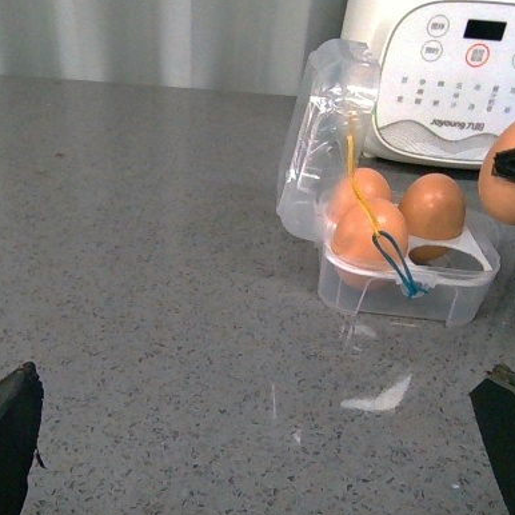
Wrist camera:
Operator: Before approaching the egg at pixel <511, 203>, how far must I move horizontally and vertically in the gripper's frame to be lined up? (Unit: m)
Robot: right 0.132 meters and down 0.026 meters
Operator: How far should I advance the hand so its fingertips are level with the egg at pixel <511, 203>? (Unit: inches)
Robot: roughly 6.0 inches
